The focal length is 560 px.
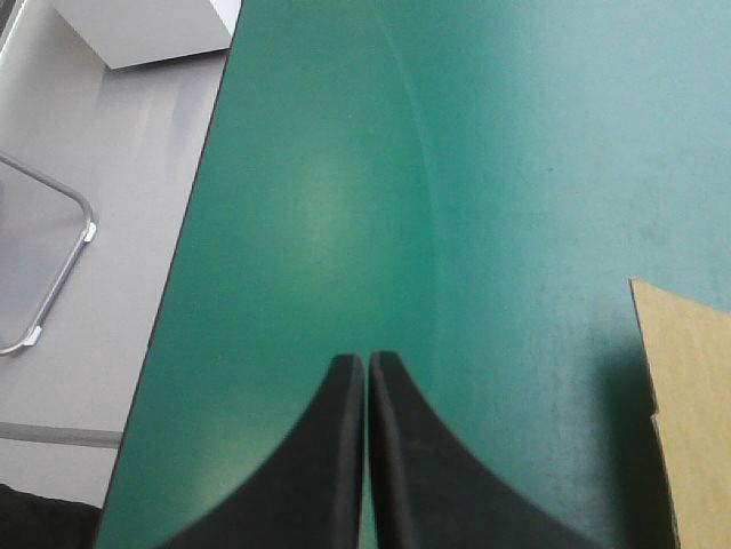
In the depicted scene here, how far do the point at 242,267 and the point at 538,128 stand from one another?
208 mm

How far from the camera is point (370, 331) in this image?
13.21 inches

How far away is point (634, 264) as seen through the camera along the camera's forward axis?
1.048ft

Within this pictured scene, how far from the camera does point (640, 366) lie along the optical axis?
298 mm

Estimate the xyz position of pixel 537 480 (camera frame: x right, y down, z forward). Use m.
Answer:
(0.090, 0.120, 0.290)

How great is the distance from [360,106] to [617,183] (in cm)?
17.3

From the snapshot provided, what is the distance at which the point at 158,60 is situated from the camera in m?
1.393

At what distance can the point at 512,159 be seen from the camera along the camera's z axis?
351 mm

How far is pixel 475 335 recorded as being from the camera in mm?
321

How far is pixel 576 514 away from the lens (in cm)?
27.9

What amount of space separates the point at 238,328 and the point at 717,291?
274mm

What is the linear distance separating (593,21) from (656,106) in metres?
0.075

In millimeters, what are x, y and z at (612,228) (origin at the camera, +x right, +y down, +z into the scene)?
(146, -10, 329)

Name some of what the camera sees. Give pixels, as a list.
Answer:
- box (685, 423)

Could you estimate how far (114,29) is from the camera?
4.320 feet
